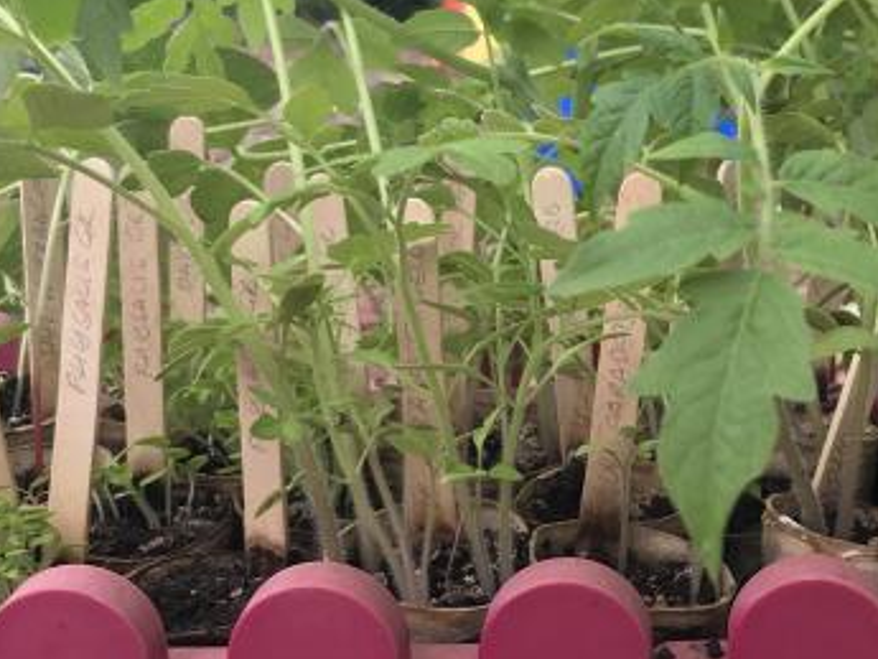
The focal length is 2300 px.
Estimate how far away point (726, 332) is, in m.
0.430
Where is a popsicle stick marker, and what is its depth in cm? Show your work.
Position in the image: (80, 354)
Edge pixels: (69, 553), (95, 161)
Span in the image = sqrt((95 - 69)^2 + (553 - 161)^2) = 393 px
Physical span: about 9.7 cm
Distance = focal length * physical span / span in the image = 2300 * 9.7 / 393 = 56.8 cm
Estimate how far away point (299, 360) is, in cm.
53.7
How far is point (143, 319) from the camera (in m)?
0.579
